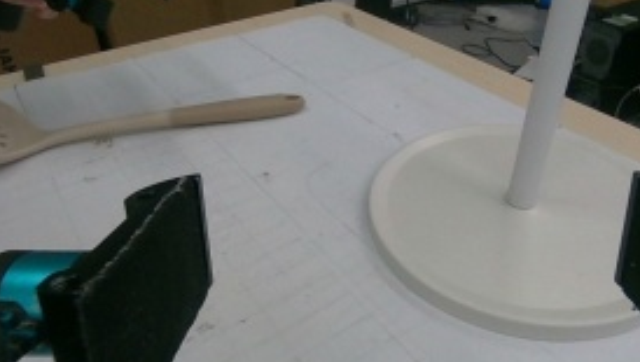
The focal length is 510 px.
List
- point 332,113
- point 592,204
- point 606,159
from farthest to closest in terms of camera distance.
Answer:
point 332,113 > point 606,159 > point 592,204

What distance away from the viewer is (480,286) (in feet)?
0.91

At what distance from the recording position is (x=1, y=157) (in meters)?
0.42

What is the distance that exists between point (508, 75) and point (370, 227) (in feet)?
0.98

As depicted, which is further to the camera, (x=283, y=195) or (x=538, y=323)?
(x=283, y=195)

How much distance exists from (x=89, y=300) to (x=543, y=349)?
0.25 metres

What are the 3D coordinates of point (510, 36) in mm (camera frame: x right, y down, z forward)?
(956, -726, 2471)

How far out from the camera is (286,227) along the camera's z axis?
346 mm

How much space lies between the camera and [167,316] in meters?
0.08

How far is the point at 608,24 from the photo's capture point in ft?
4.79

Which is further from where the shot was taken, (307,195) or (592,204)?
(307,195)

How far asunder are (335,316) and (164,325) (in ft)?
0.68

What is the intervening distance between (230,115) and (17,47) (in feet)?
5.27

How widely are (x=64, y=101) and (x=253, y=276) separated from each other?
12.96 inches

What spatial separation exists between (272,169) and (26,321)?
33.7 centimetres

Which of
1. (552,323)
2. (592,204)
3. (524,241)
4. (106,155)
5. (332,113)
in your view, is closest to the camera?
(552,323)

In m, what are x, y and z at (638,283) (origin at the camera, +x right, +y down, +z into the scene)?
(0.060, 0.019, 0.091)

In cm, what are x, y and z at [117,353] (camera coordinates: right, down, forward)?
(-2.7, 2.3, 7.0)

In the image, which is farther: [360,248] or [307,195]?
[307,195]

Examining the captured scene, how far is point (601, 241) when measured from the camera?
29.8 centimetres

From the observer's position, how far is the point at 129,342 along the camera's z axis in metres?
0.07

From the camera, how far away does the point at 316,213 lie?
1.169ft

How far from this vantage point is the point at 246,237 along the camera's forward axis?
1.120 feet
